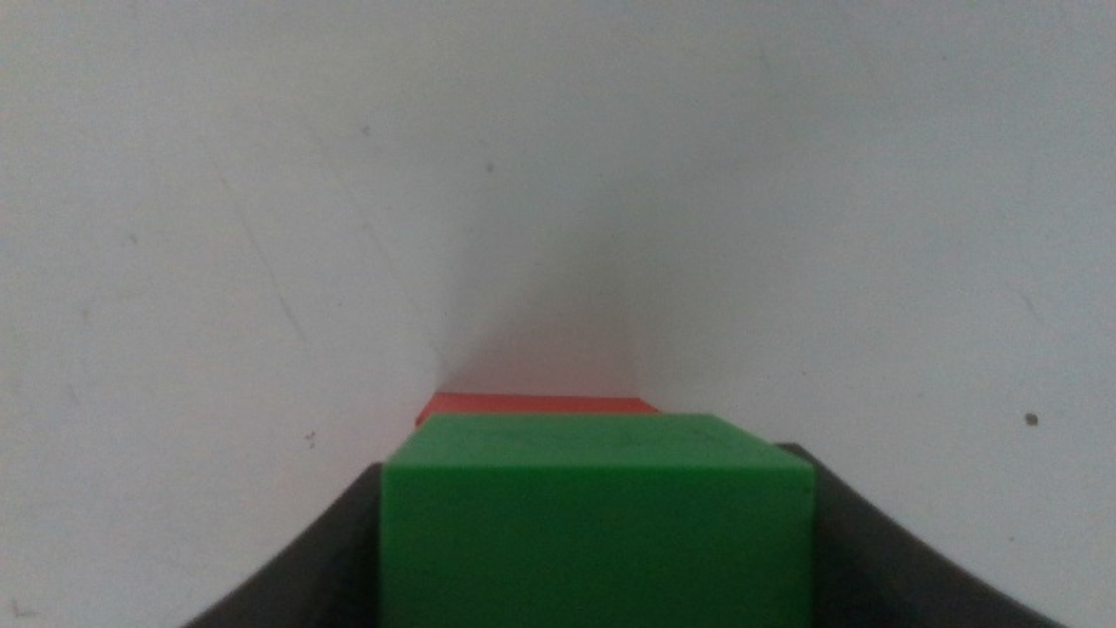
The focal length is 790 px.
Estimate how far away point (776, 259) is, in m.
0.197
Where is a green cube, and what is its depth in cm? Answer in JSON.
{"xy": [586, 520], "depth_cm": 9.7}
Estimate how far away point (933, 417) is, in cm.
19.8
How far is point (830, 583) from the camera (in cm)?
9.2
